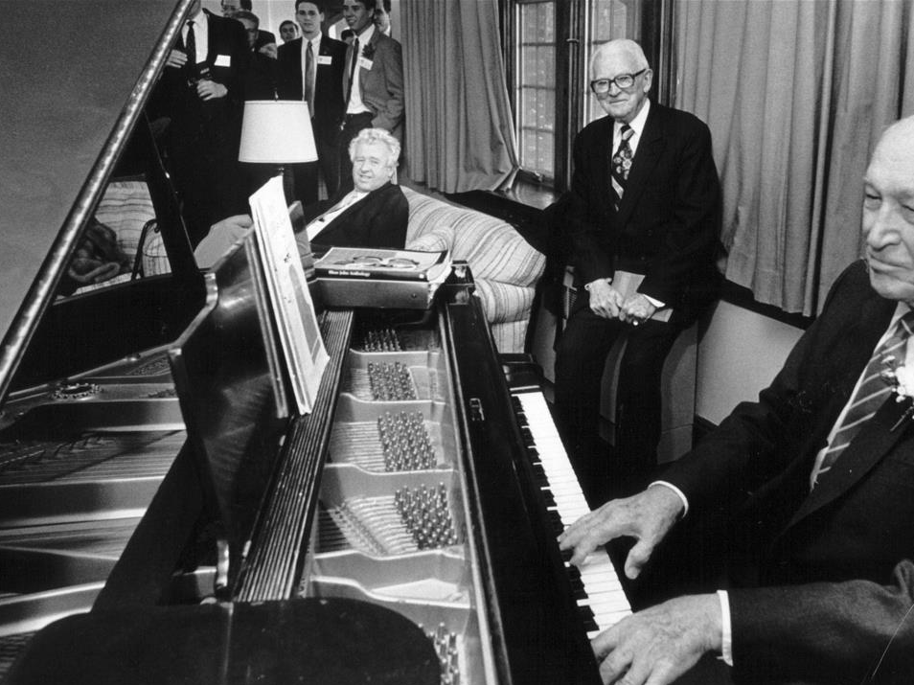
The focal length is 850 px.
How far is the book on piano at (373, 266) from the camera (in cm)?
230.5
